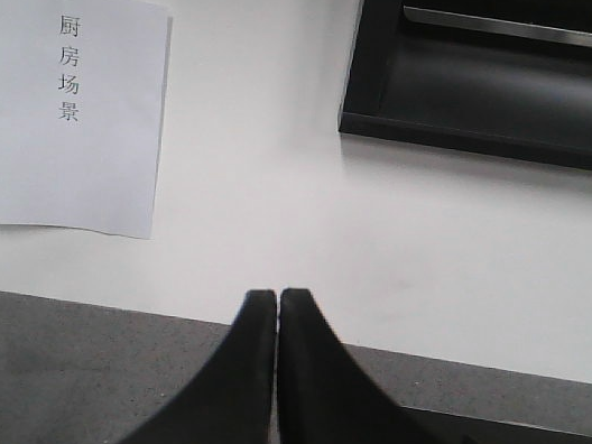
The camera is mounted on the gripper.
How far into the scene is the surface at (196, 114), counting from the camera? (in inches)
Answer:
Maybe 25.8 inches.
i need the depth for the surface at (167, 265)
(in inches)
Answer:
Its depth is about 29.0 inches.
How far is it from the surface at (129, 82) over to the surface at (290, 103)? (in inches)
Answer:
Looks like 7.4 inches.
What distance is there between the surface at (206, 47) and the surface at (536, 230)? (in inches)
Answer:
17.5 inches or so.
